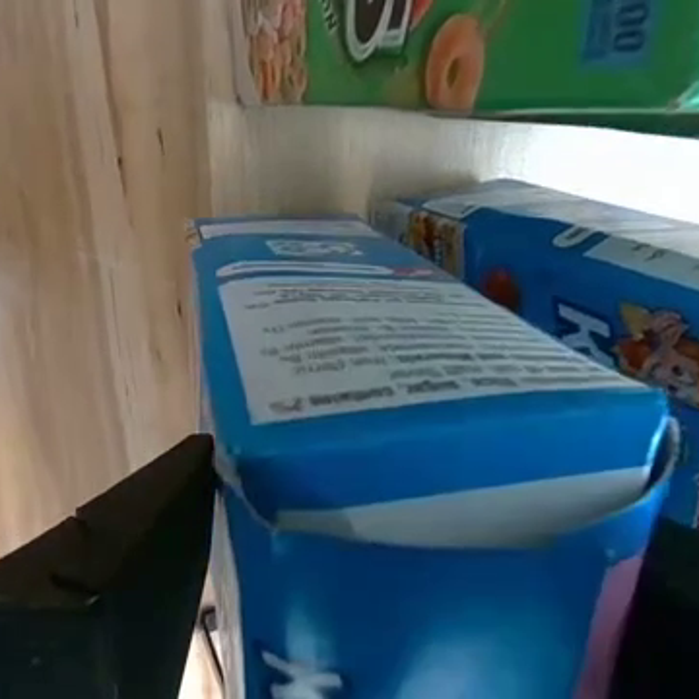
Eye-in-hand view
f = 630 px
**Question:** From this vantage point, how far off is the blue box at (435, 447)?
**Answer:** Approximately 6.0 cm

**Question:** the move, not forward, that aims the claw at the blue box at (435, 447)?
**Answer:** Right: 0.4 cm, up: 2.6 cm

